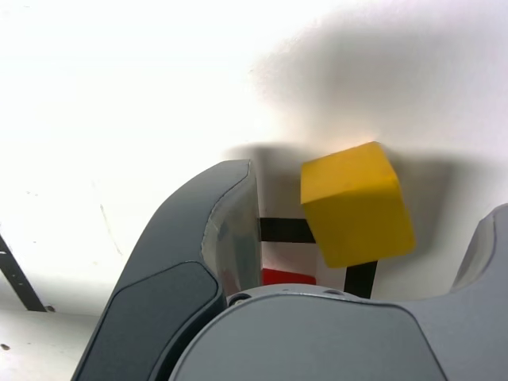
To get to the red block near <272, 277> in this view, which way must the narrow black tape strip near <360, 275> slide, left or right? left
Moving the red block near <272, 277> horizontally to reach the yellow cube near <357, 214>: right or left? right
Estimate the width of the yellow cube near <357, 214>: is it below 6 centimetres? yes
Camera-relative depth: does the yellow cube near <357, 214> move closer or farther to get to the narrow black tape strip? farther
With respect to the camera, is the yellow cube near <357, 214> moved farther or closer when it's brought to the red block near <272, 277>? farther
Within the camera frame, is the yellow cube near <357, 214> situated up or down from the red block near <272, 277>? up
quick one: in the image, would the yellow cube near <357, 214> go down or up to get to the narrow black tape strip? down
